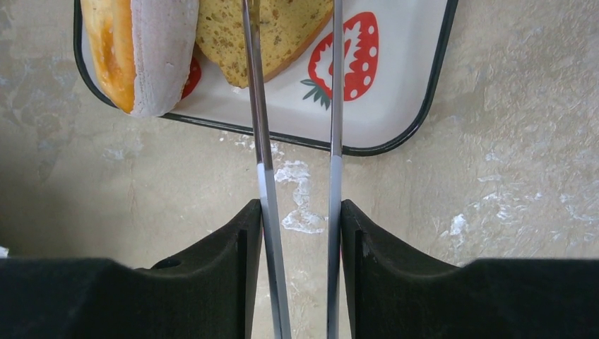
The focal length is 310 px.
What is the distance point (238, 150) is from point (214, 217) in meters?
0.061

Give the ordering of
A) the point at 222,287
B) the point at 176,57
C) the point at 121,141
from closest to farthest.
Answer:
the point at 222,287 → the point at 176,57 → the point at 121,141

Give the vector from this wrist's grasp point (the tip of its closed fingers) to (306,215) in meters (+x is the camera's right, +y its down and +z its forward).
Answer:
(0.003, 0.016, 0.086)

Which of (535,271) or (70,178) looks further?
(70,178)

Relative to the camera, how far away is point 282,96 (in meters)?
0.218

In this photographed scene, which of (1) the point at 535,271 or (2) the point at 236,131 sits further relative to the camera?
(2) the point at 236,131

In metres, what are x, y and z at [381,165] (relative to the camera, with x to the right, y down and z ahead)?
(0.054, -0.006, 0.218)

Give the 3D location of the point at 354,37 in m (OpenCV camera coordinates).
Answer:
(0.033, -0.091, 0.202)

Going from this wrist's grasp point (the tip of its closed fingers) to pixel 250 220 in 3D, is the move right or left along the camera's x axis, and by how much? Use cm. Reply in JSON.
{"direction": "left", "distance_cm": 1.9}

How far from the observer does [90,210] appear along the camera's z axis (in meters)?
0.276

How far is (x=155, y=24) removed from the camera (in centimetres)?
17.3

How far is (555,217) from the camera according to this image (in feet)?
0.661

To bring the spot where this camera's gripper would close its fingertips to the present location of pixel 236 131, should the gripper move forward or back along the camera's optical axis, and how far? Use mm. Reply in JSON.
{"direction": "forward", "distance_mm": 66}

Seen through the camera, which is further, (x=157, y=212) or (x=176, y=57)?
(x=157, y=212)

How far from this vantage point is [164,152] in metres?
0.251

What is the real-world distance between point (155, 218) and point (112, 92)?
0.116 m

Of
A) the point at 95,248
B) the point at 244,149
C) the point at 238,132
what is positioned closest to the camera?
the point at 238,132

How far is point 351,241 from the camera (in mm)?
107

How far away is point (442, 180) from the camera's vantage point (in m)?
0.212

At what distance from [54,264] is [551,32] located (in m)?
0.252

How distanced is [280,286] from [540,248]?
0.617 ft

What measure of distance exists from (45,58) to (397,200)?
314 millimetres

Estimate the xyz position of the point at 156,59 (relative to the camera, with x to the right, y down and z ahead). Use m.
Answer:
(-0.088, -0.067, 0.179)

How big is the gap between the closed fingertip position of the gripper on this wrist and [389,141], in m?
0.081

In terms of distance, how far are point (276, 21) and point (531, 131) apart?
0.178 metres

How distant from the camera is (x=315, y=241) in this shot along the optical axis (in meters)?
0.238

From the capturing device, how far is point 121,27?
0.168 m
